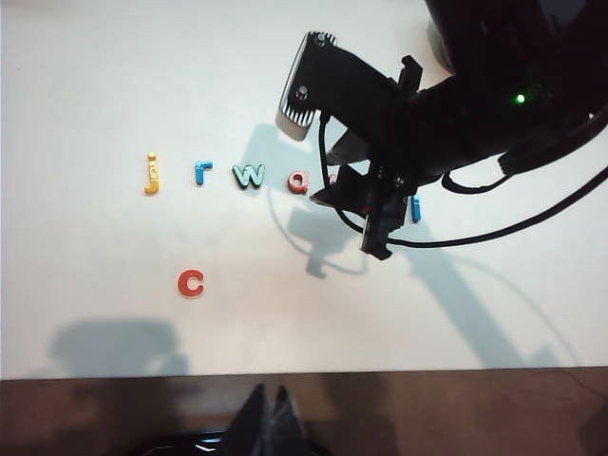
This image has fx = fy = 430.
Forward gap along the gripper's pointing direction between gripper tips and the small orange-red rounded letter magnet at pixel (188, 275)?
26.3 centimeters.
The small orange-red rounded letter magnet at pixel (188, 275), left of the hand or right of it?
Left.
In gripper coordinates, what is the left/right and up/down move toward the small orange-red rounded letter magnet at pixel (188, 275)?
10.8 centimeters left; 15.1 centimeters down.
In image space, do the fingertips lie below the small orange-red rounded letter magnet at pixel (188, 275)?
Yes.
